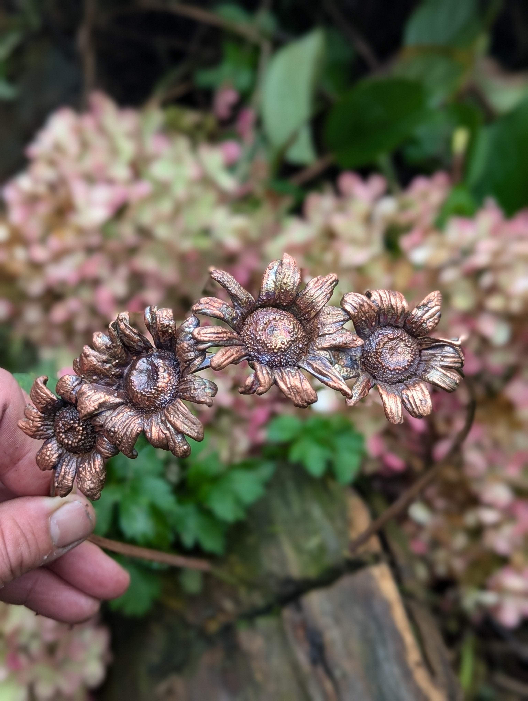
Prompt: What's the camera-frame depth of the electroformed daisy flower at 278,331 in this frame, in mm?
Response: around 248 mm

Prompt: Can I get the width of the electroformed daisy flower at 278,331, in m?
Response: around 0.048 m

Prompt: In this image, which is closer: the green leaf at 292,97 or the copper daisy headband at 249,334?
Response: the copper daisy headband

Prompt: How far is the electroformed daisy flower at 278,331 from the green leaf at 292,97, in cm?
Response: around 29.4 cm

